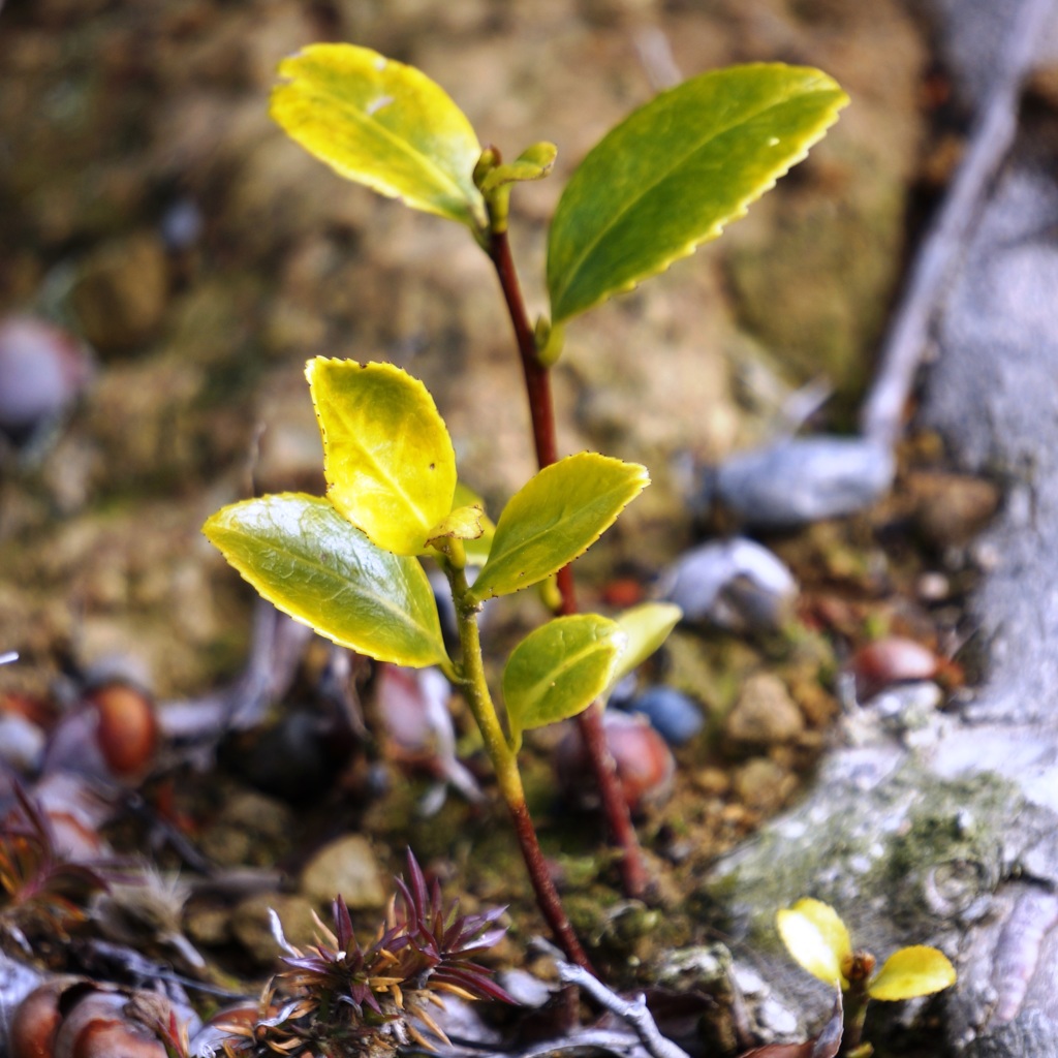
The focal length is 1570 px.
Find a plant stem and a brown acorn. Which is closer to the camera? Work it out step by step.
Plant stem: at (563, 579), depth ≈ 14.0 cm
Brown acorn: at (628, 758), depth ≈ 16.5 cm
Depths: 14.0 < 16.5
Answer: plant stem
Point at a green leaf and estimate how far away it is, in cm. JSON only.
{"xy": [680, 176], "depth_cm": 12.9}
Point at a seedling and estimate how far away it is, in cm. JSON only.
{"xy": [402, 419], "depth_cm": 11.9}
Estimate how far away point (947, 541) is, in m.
0.189
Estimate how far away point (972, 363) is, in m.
0.204
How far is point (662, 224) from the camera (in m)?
0.127
